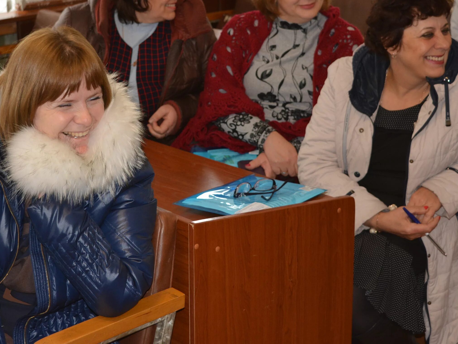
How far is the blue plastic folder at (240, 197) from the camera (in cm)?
176.7
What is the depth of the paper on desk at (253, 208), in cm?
170.6
